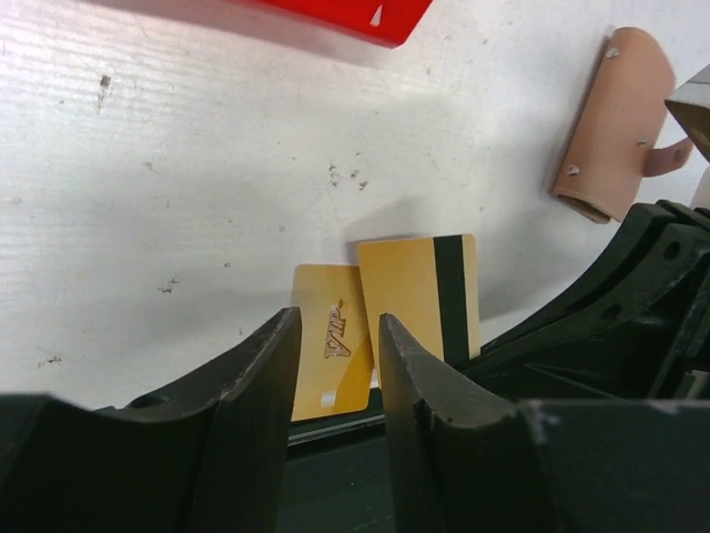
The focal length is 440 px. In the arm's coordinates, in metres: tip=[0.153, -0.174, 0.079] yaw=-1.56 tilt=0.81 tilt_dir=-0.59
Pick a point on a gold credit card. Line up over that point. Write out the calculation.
Gold credit card: at (336, 350)
Where the gripper would land: (273, 277)
Gap right in the image ~ 0.034 m
Gap up in the image ~ -0.044 m
Image right, in the arm's axes = (cos(yaw), sin(yaw)) = (cos(-1.56), sin(-1.56)) = (0.011, -1.000)
Image up, in the arm's axes = (-sin(yaw), cos(yaw)) = (1.000, 0.011)
Move = gap right * image right + gap up * image up = 0.034 * (0.011, -1.000) + (-0.044) * (1.000, 0.011) = (-0.044, -0.034) m
Target = tip + move = (0.153, -0.174) + (-0.044, -0.034) = (0.109, -0.208) m
Distance to move = sqrt((-0.044)**2 + (-0.034)**2) = 0.056 m
Already lined up (within 0.02 m)? 0.056 >= 0.02, so no
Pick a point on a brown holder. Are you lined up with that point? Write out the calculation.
Brown holder: at (612, 152)
Where the gripper would land: (273, 277)
Gap right in the image ~ 0.224 m
Gap up in the image ~ 0.060 m
Image right, in the arm's axes = (cos(yaw), sin(yaw)) = (cos(-1.56), sin(-1.56)) = (0.011, -1.000)
Image up, in the arm's axes = (-sin(yaw), cos(yaw)) = (1.000, 0.011)
Move = gap right * image right + gap up * image up = 0.224 * (0.011, -1.000) + 0.060 * (1.000, 0.011) = (0.062, -0.223) m
Target = tip + move = (0.153, -0.174) + (0.062, -0.223) = (0.215, -0.397) m
Distance to move = sqrt(0.062**2 + (-0.223)**2) = 0.231 m
Lined up (within 0.02 m)? 0.231 >= 0.02, so no
